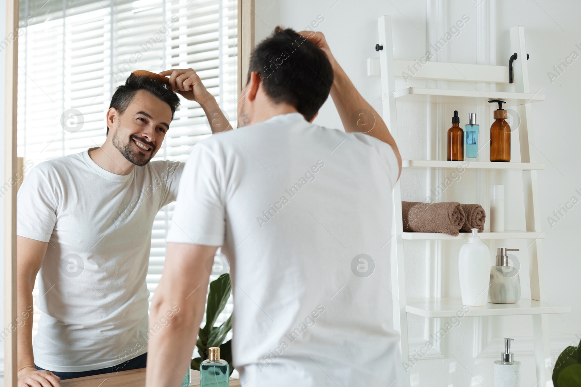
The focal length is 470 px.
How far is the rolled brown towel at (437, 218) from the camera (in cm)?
137.2
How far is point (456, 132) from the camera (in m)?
1.480
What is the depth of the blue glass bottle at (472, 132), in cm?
148.8
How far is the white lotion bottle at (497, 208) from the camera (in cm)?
147.9
